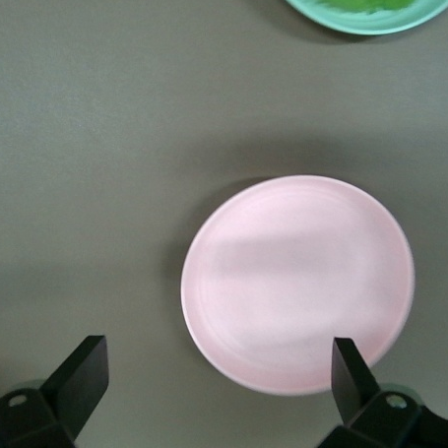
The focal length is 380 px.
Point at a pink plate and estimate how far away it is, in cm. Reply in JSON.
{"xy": [296, 283], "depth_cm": 35.2}
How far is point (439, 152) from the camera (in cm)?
34.5
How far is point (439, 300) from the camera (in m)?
0.381
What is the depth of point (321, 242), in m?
0.345
